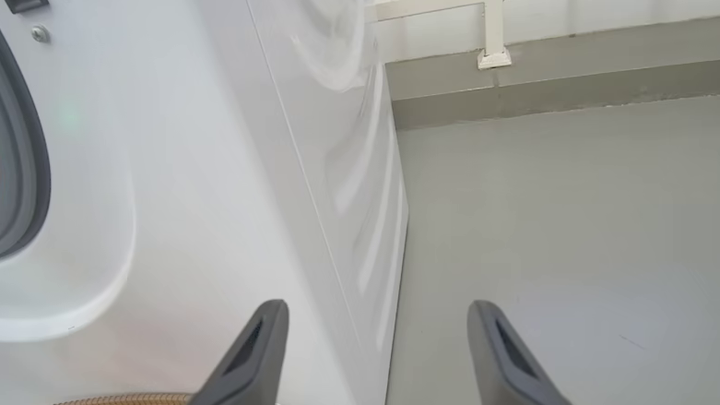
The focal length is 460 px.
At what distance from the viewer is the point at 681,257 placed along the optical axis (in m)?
0.61

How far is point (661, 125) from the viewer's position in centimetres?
91.0

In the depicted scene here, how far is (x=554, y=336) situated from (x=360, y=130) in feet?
1.14

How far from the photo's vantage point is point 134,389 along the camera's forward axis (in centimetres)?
42.4

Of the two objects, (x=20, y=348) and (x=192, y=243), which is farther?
(x=20, y=348)

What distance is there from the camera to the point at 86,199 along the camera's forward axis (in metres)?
0.31

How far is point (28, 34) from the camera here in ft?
0.82

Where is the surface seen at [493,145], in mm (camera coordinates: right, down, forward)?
(276, -116, 977)

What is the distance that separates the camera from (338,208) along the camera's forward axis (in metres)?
0.39

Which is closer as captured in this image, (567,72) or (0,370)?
(0,370)

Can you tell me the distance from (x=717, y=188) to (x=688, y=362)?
366 millimetres

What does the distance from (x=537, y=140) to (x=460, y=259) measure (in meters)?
0.39

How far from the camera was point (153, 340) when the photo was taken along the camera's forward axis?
14.49 inches

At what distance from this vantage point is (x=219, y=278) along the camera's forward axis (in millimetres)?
311

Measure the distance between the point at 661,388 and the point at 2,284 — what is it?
658 mm

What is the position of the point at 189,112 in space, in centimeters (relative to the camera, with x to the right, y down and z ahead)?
(-8.7, -4.5, 24.1)

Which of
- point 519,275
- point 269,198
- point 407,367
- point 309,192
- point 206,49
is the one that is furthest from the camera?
point 519,275

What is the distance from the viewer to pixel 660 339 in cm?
51.7

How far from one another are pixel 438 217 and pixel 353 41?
0.39m

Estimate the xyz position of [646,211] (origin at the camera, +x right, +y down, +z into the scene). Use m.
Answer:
(0.446, 0.014, 0.709)

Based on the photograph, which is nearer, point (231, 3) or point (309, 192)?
point (231, 3)

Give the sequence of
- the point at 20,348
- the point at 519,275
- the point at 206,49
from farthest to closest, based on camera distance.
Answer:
the point at 519,275 > the point at 20,348 > the point at 206,49

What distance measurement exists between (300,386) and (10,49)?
30.2 centimetres
